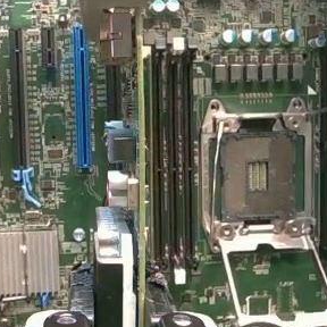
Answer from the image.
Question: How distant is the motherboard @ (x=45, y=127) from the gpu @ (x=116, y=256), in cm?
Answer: 18.0 cm.

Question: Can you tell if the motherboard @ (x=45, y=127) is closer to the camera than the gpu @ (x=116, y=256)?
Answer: No.

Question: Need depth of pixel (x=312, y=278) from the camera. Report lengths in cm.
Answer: 33.1 cm.

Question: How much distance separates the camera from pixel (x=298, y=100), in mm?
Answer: 315 mm.

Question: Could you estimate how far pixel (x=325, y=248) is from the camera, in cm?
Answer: 32.2 cm.

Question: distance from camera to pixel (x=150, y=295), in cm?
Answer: 13.7 cm.

